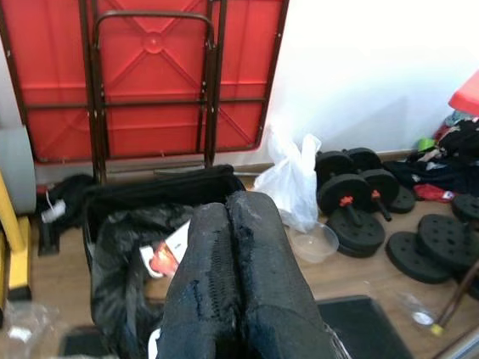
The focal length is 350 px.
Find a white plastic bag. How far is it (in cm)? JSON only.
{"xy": [289, 181], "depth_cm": 134.1}
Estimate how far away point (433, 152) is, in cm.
167.9
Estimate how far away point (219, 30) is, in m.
1.08
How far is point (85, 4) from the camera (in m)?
0.93
